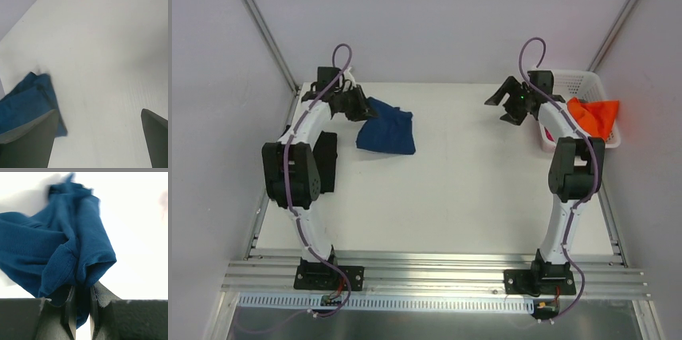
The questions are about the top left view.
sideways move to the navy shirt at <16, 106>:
22cm to the left
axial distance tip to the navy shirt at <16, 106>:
16cm
